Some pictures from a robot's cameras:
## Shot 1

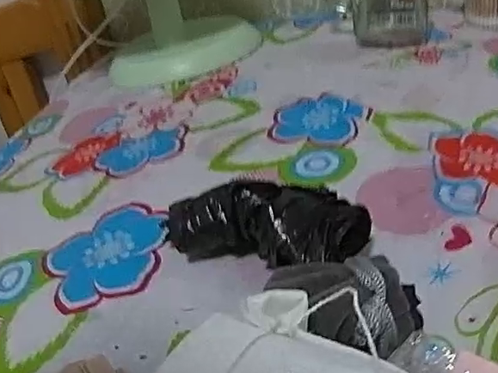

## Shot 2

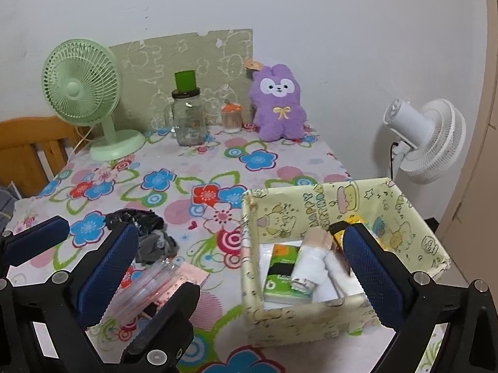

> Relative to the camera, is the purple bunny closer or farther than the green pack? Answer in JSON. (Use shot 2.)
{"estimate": "farther"}
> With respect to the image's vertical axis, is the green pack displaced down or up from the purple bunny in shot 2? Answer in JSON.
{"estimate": "down"}
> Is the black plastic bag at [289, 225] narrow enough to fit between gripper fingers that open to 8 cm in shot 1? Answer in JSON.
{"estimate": true}
